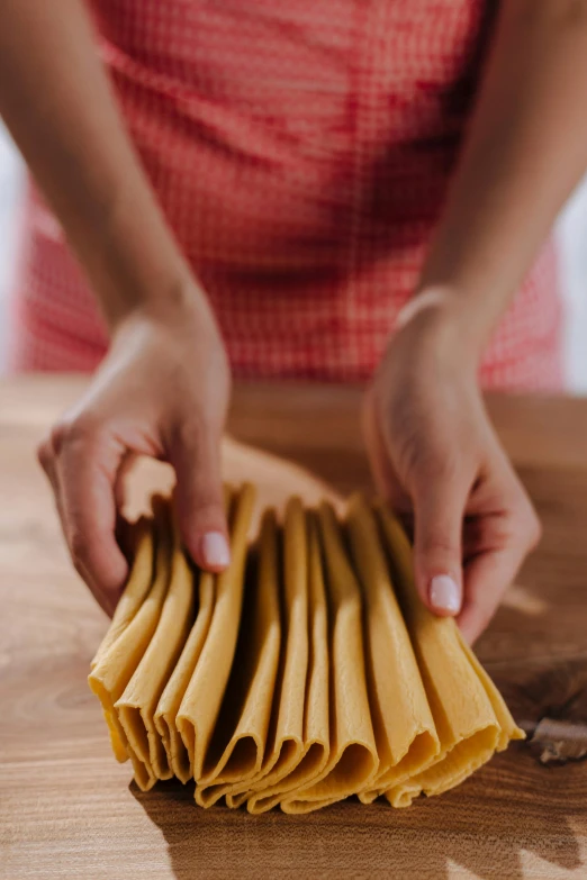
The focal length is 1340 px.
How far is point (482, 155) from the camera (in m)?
0.77
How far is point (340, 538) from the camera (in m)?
0.66
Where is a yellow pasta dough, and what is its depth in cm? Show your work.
Location: (291, 667)
Endpoints: (109, 629), (521, 731)
Apparent size = √((521 - 109)² + (731 - 629)²) = 424 px
True size ≈ 18.0 cm
Distance = focal length × true size / apparent size = 1340 × 18.0 / 424 = 56.9 cm
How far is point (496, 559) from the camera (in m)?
0.64
